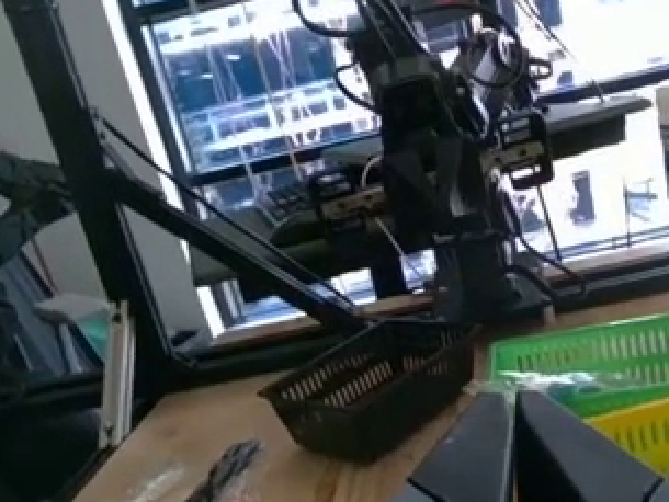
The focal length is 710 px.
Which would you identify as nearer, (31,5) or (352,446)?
(352,446)

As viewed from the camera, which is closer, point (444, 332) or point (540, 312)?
point (444, 332)

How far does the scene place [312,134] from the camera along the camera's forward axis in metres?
3.48

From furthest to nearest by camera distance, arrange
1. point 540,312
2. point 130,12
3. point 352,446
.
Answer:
1. point 130,12
2. point 540,312
3. point 352,446

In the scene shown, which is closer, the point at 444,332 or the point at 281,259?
the point at 444,332

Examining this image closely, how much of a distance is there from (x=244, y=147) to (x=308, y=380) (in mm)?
3056

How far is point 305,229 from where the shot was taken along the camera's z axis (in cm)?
106.9

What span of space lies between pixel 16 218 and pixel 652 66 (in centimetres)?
310.1

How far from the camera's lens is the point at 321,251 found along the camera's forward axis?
3.429 ft

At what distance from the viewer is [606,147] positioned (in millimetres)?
1152

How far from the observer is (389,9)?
22.67 inches

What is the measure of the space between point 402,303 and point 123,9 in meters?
2.95

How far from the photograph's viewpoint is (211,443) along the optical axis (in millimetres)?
624

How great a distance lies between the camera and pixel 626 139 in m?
1.15

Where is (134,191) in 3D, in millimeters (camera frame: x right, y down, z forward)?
(-192, -57, 747)

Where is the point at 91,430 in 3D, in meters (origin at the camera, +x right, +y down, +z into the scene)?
(-0.261, 0.197, 0.817)

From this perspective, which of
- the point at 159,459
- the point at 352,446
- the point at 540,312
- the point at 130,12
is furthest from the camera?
the point at 130,12

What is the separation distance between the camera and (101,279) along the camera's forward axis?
2.498ft

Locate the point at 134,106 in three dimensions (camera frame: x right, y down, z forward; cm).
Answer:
(-84.3, -62.1, 331.1)

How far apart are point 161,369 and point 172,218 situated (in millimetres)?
157

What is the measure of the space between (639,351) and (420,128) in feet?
0.76

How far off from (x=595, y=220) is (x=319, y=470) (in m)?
2.79

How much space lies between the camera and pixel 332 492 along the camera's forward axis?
1.598 feet
